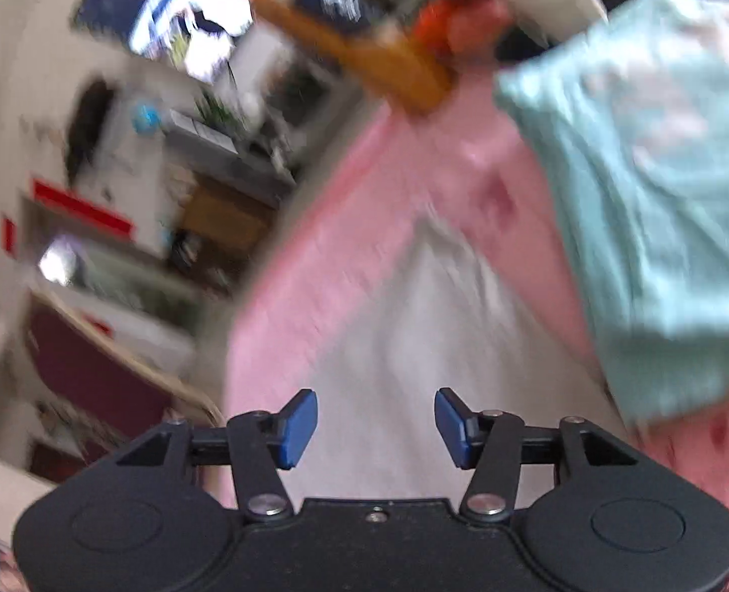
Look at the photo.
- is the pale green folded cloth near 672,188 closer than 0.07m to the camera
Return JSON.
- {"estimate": false}
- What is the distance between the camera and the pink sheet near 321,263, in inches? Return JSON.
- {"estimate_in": 20.1}
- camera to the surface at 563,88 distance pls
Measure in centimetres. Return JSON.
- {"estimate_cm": 18.6}
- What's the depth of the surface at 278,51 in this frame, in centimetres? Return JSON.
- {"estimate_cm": 181.8}
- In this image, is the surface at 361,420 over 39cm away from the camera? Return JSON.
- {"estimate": false}
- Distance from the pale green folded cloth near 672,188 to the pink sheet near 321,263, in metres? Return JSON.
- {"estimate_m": 0.436}
